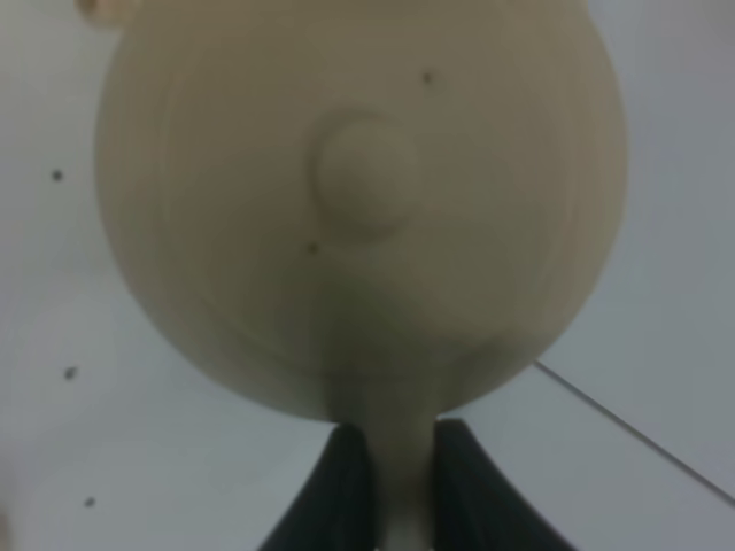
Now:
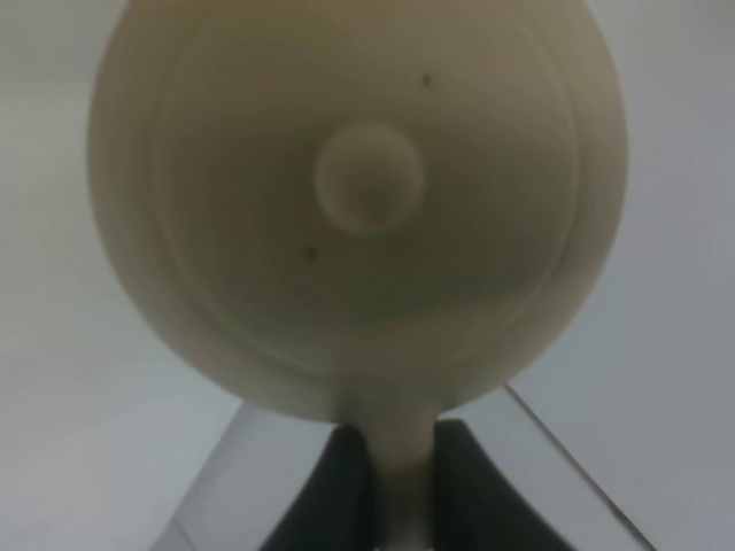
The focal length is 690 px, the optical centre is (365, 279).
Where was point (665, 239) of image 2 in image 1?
out of view
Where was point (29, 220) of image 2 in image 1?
[136, 337]
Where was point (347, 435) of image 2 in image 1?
on the gripper
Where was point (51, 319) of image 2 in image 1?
[178, 438]
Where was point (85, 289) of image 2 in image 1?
[204, 406]
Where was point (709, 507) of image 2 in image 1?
out of view
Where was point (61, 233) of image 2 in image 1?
[168, 348]
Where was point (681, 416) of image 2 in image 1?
out of view
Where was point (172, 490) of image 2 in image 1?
out of view
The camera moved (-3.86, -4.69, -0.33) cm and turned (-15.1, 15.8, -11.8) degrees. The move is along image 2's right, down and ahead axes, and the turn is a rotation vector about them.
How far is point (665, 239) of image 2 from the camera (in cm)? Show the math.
Same point in image 1: out of view, so can't triangulate
Depth by eye ≈ 28.7 cm
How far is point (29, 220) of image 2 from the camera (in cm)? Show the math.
Same point in image 1: (136, 337)
Lens distortion: small
Without the rotation = (136, 337) rotated by (15.1, -15.8, 11.8) degrees = (-100, 69)
Disparity in y = 69 - 220 = -151 px
Pixels from centre = 69 - 279 = -210 px
Depth = (focal length * move down - pixels from centre * move ahead) / disparity = (690 * (-4.69) - (-210) * (-0.33)) / (-151) = (-3236.1 - 69.3) / (-151) = -3305.4 / (-151) = 21.9 cm
